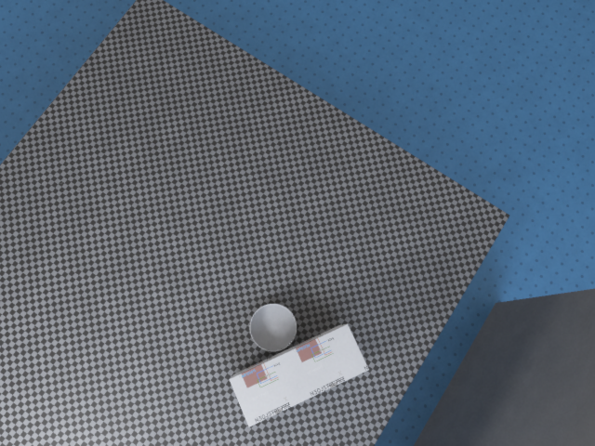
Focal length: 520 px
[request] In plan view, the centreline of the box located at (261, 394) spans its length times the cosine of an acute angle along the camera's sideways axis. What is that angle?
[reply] approx. 25 degrees
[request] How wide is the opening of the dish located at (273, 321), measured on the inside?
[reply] approx. 9.6 cm
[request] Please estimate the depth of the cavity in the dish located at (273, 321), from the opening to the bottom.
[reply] approx. 2.5 cm
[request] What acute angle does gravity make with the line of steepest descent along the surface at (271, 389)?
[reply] approx. 90 degrees
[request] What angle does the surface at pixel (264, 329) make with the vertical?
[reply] approx. 90 degrees
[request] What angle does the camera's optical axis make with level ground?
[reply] approx. 78 degrees
